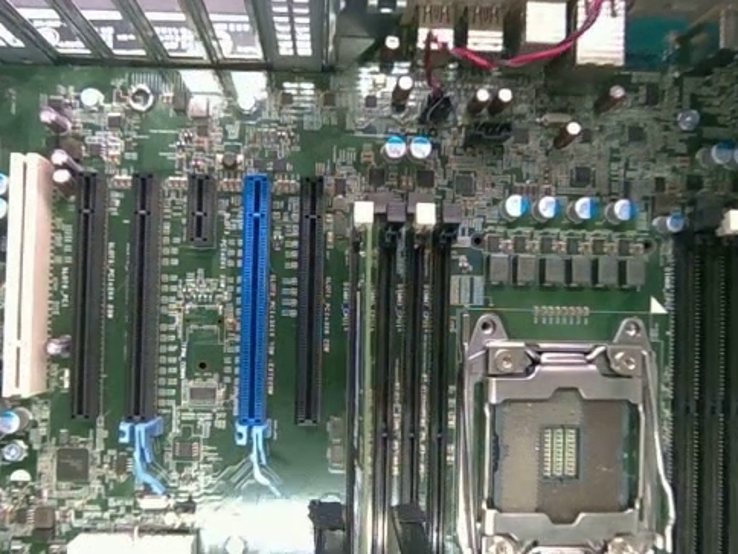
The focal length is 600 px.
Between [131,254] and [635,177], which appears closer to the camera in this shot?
[131,254]

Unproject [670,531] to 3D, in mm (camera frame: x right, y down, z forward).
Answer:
(113, 96, 226)

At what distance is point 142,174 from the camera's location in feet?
0.701

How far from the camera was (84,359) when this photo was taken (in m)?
0.212

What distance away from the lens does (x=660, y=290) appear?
237 millimetres

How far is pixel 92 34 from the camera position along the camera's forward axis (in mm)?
203

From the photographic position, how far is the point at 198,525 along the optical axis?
21.7 centimetres

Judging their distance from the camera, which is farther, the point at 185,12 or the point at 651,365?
the point at 651,365

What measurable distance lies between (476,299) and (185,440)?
0.121 metres

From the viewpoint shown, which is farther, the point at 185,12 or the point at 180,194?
the point at 180,194

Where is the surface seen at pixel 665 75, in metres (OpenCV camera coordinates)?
(0.116, -0.079, 0.243)

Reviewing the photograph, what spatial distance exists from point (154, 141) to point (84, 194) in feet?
0.108

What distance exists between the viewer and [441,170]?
232 millimetres

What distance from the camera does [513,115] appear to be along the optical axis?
236 millimetres

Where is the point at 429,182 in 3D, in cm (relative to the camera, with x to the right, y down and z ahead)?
(2.3, -3.6, 23.1)

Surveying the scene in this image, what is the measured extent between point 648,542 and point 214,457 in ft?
0.548

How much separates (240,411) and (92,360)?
58mm

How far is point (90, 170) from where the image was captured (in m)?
0.220

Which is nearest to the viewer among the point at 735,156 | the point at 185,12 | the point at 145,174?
the point at 185,12

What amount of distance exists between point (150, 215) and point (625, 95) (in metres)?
0.186

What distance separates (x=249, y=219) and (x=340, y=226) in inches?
1.35

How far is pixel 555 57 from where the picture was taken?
22.3cm

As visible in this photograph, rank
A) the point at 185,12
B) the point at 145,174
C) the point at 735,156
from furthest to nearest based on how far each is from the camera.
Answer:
the point at 735,156 → the point at 145,174 → the point at 185,12
